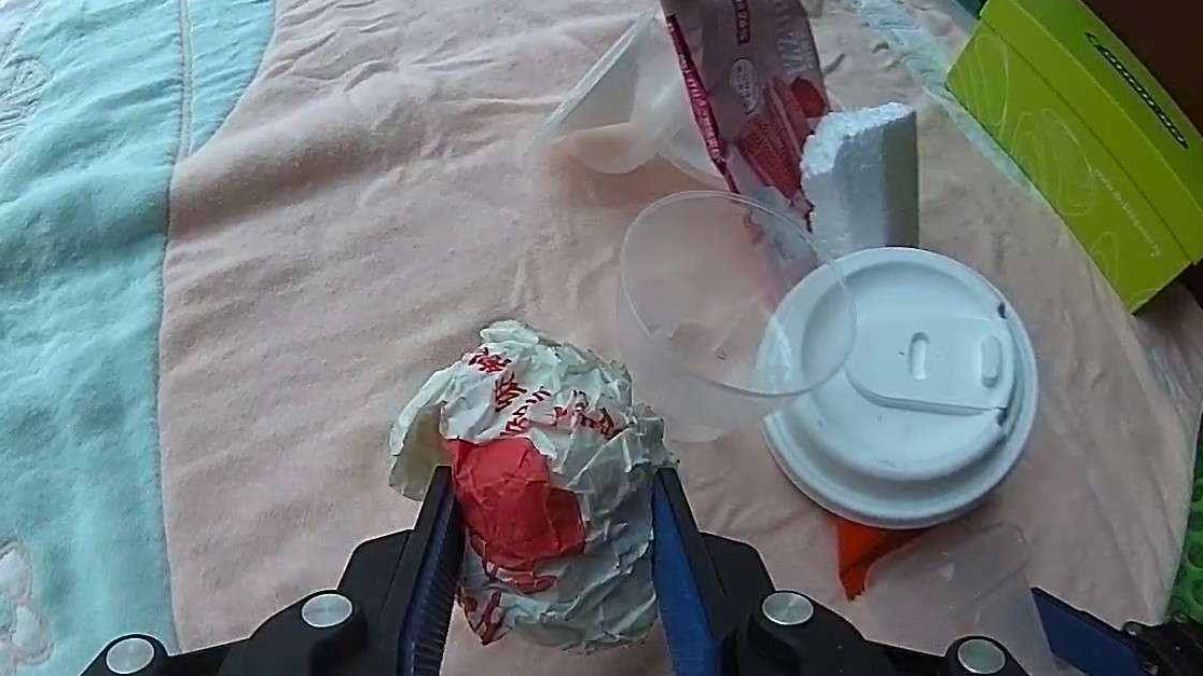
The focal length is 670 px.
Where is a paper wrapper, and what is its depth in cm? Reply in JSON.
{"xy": [541, 431], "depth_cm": 10.7}
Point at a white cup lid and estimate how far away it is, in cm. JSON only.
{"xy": [925, 416], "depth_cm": 16.5}
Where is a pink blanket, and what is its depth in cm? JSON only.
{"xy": [379, 8], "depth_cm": 27.5}
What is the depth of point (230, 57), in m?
0.24
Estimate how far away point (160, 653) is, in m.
0.06
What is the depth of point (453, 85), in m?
0.25
